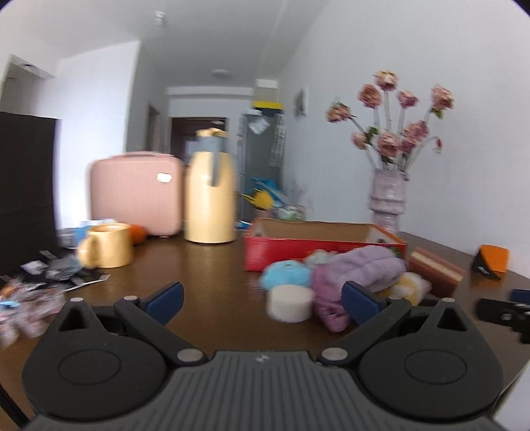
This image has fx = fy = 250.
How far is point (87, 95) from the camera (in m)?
2.190
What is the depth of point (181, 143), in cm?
455.4
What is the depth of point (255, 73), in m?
3.476
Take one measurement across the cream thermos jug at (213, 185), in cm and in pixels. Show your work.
Physical size ≈ 14.1 cm
Opposite edges: (184, 185), (235, 186)
Size in the image = √((235 - 184)² + (186 - 185)²) = 51 px
